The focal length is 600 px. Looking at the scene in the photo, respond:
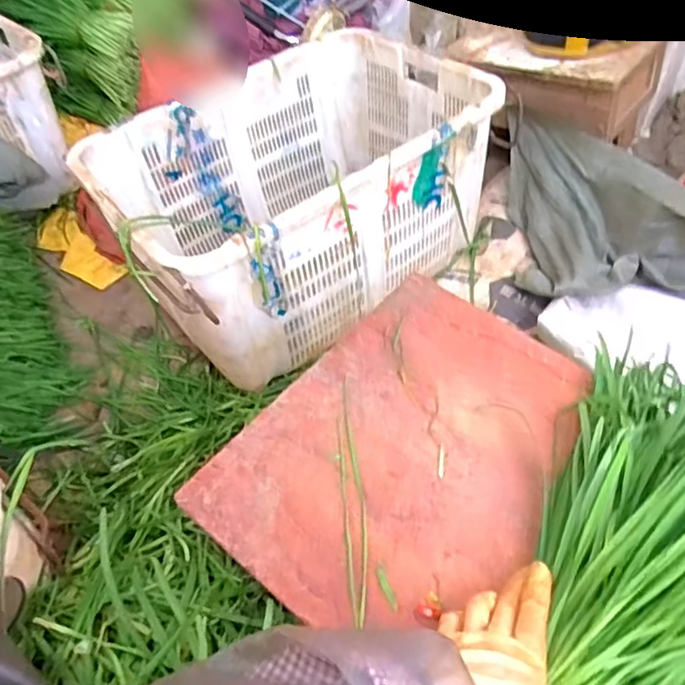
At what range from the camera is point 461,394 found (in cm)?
62.3

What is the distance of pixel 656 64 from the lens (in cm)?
132.6

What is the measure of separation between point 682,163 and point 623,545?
1.250 meters

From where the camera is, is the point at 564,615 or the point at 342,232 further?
the point at 342,232

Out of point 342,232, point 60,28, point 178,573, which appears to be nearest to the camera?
point 178,573

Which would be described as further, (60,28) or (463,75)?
(60,28)

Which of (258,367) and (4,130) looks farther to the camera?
(4,130)

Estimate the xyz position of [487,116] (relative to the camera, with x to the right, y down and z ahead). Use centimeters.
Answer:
(24.7, -38.4, 101.8)

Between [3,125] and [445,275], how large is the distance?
37.89 inches

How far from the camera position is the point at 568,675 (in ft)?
1.362

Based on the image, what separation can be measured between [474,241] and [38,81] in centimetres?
98.9

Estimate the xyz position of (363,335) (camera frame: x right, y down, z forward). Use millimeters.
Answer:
(24, -8, 672)

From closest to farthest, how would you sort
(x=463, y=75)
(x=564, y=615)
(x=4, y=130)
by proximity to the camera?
(x=564, y=615)
(x=463, y=75)
(x=4, y=130)

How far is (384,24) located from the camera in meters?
1.532

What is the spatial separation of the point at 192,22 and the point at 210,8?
2.13 inches

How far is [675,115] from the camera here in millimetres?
1455

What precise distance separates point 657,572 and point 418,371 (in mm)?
286

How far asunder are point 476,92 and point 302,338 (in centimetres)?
54.1

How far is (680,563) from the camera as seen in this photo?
45.1cm

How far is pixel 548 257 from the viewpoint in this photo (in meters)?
1.167

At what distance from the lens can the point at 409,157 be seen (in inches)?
37.91

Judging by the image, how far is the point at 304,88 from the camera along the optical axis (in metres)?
1.291

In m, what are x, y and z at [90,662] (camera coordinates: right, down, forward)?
(-0.221, 0.281, 0.525)
